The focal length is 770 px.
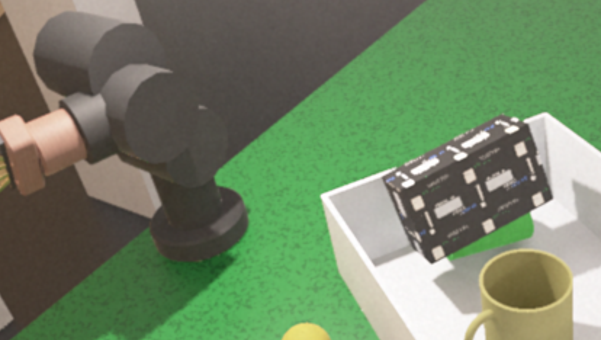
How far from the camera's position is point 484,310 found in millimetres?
764

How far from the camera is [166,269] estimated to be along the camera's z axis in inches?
40.95

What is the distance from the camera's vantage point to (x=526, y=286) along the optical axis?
2.666 ft

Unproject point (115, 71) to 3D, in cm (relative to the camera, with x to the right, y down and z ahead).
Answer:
(-20.2, -10.7, 85.7)

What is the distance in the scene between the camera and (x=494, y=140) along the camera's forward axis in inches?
32.27

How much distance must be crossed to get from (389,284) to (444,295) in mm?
70

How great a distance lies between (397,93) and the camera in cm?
130.7

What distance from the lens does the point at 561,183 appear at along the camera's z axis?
95.9cm

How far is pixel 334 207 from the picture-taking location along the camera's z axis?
2.975ft

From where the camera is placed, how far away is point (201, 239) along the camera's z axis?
1.022 m

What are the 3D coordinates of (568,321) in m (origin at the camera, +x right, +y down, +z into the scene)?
(0.262, 0.148, 0.742)

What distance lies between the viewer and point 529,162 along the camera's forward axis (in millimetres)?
834

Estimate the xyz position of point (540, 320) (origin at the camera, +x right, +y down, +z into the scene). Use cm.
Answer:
(22.8, 14.3, 72.1)
